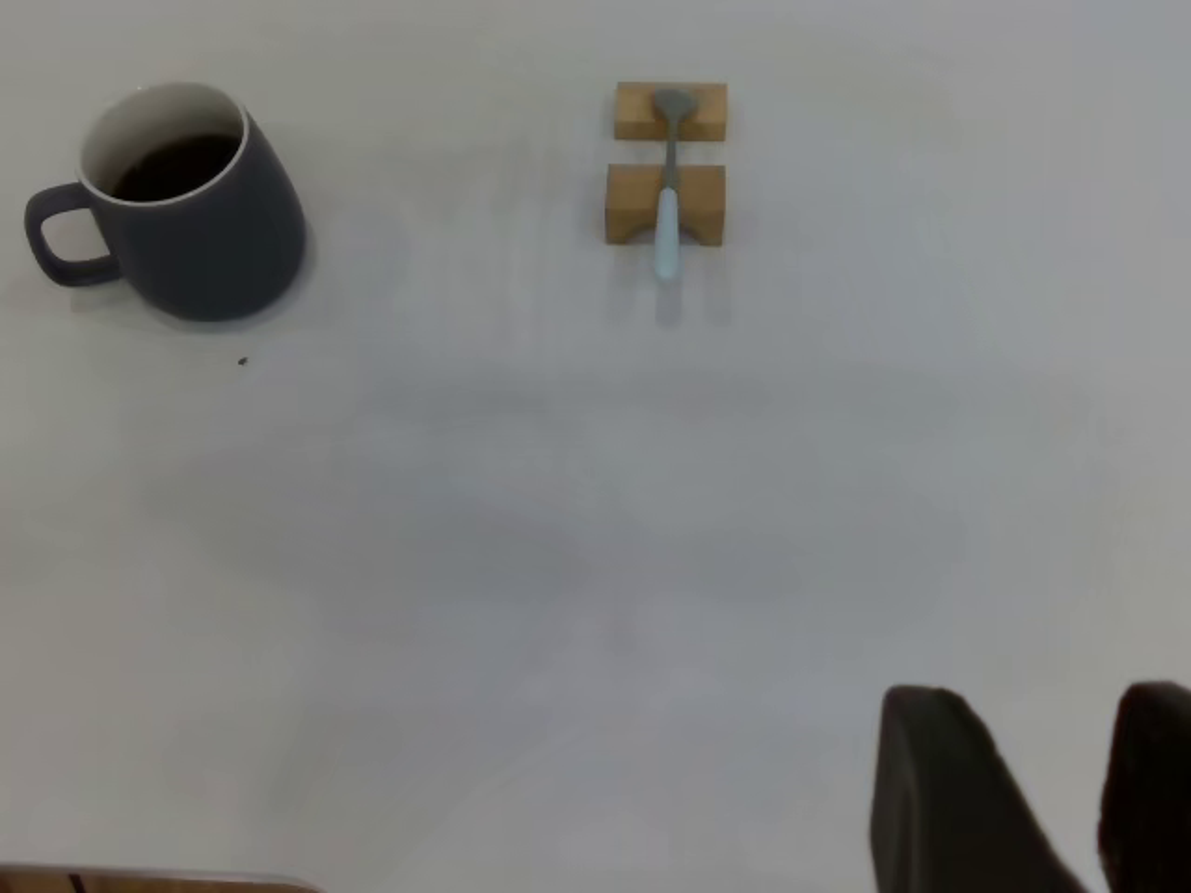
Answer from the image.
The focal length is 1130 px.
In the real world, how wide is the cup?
~105 mm
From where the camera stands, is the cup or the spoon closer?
the cup
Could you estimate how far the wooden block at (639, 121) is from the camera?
~615 mm
